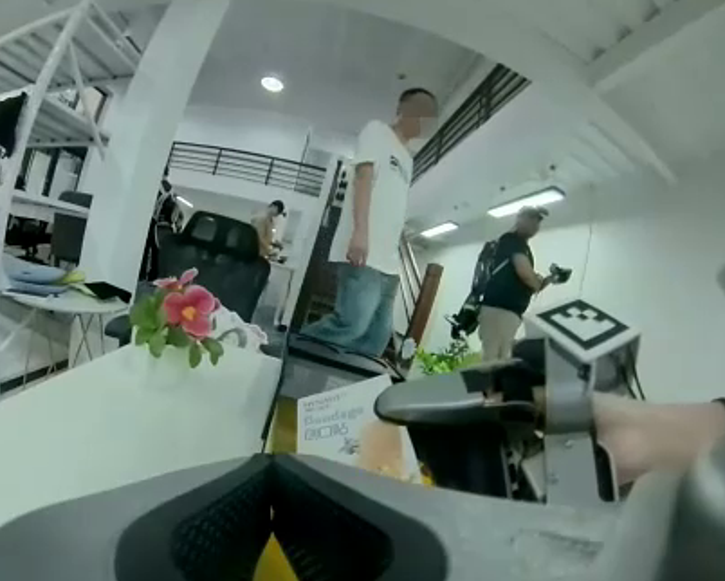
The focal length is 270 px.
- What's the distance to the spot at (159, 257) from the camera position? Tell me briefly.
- The depth of the spot at (159, 257) is 935 millimeters.
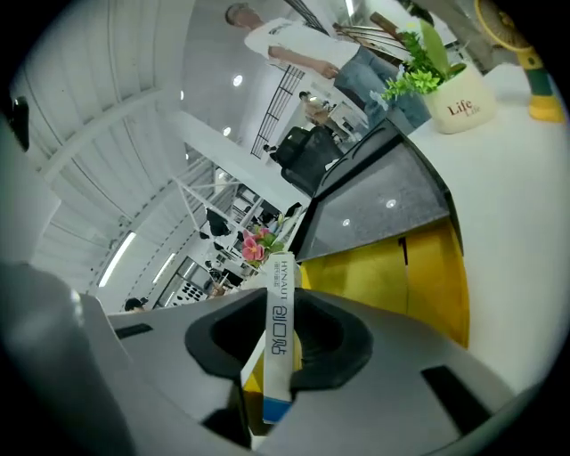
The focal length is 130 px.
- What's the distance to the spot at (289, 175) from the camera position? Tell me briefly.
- The depth of the spot at (289, 175) is 1123 millimeters.
